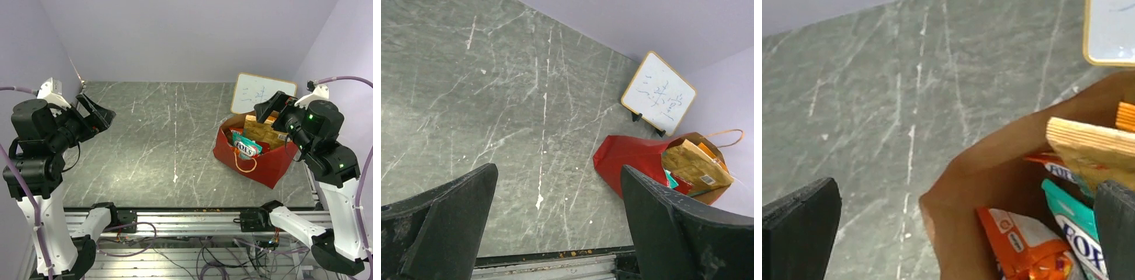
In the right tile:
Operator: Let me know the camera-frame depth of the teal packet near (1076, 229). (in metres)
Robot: 0.393 m
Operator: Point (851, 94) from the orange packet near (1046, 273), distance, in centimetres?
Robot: 52.8 cm
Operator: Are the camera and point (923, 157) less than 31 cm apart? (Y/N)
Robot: N
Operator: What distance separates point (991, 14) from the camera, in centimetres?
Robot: 71.3 cm
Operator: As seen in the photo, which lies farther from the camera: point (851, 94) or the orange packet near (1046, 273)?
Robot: point (851, 94)
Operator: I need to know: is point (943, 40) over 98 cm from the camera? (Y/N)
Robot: N
